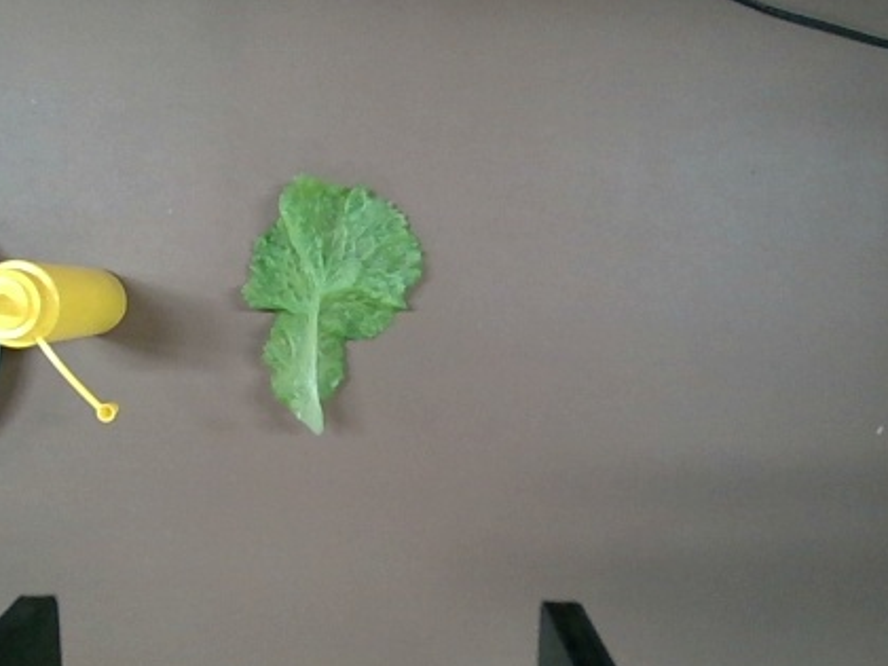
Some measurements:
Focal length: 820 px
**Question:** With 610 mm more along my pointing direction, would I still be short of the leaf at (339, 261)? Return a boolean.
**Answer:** False

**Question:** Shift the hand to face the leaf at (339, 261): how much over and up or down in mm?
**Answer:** I'd say 0 mm to the right and 55 mm up.

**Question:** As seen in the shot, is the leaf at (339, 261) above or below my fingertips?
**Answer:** In the shot, the leaf at (339, 261) is above the fingertips.

